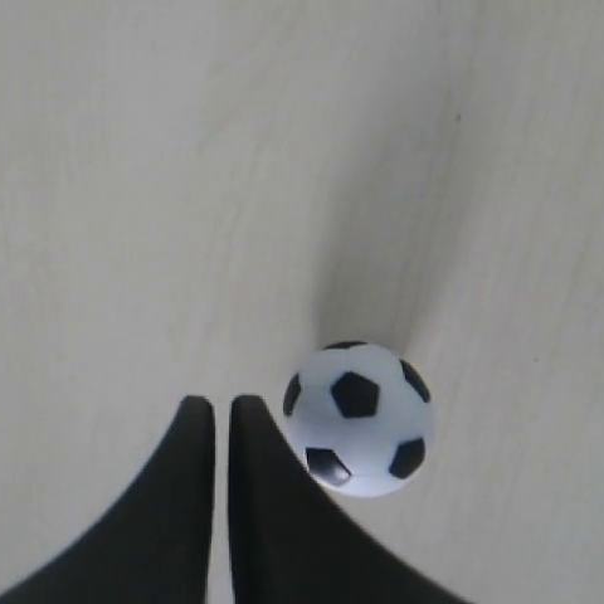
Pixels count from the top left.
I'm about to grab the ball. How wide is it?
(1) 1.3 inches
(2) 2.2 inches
1
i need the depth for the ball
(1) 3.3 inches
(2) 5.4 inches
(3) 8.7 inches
2
